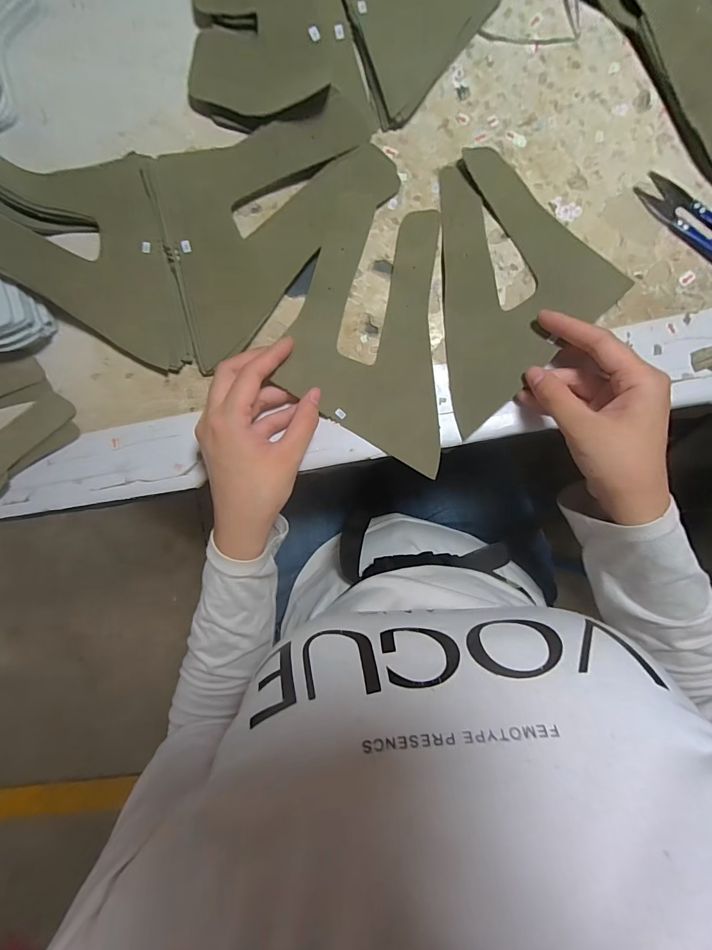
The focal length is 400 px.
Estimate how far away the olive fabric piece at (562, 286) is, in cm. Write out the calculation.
Edge pixels: (461, 438), (632, 281)
Actual size ≈ 16.6 cm
Apparent size = √((632 − 461)² + (438 − 281)²) = 232 px
Depth = focal length × actual size ÷ apparent size = 400 × 16.6 ÷ 232 = 28.6 cm
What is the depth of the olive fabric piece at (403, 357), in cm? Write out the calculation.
Edge pixels: (374, 145), (374, 446)
Actual size ≈ 22.3 cm
Apparent size = 446 − 145 = 301 px
Depth = focal length × actual size ÷ apparent size = 400 × 22.3 ÷ 301 = 29.6 cm
